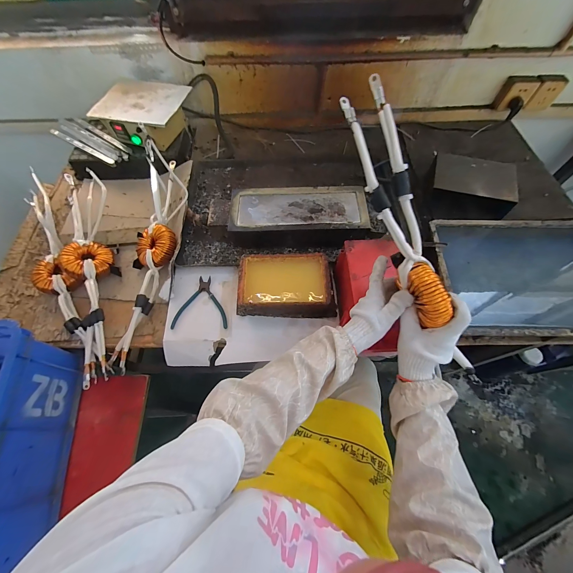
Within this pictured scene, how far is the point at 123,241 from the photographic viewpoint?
754mm

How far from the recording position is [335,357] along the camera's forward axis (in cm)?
40.1

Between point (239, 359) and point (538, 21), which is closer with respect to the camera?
point (239, 359)

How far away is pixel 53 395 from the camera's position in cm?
56.7

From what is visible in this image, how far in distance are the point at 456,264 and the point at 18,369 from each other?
94.1cm

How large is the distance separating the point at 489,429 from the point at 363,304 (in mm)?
1220

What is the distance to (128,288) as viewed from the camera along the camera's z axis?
27.10 inches

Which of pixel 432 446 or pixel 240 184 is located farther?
pixel 240 184

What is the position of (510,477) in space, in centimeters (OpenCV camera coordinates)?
(94.1, 80.2, 111.1)

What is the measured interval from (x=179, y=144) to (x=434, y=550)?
1.081 meters

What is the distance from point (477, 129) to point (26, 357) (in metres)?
1.460

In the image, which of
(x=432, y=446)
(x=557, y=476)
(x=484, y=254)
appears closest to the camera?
(x=432, y=446)

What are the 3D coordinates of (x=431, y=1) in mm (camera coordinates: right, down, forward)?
(398, -780, 724)

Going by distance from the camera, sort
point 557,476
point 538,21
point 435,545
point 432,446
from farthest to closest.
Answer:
1. point 557,476
2. point 538,21
3. point 432,446
4. point 435,545

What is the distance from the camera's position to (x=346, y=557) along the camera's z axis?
24.7cm

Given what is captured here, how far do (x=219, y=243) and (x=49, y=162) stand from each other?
1095 mm

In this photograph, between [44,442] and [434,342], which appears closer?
[434,342]

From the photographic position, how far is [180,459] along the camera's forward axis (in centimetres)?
23.8

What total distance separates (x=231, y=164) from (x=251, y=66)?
30.9 cm

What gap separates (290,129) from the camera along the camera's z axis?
3.241 ft

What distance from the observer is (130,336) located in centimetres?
60.9

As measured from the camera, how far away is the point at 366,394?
602mm

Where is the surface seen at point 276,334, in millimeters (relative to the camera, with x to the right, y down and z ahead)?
(-24, 111, 607)
